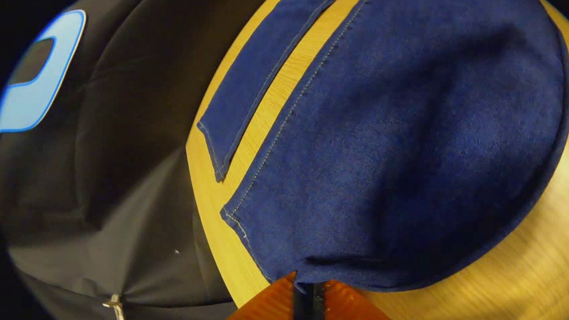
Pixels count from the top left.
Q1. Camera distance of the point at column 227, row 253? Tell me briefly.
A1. From the lens, the point at column 227, row 253 is about 0.247 metres away.

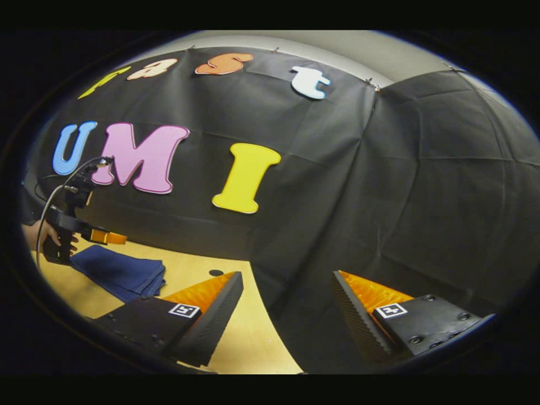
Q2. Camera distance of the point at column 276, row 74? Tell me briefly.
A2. From the lens, the point at column 276, row 74 is about 0.527 metres away.

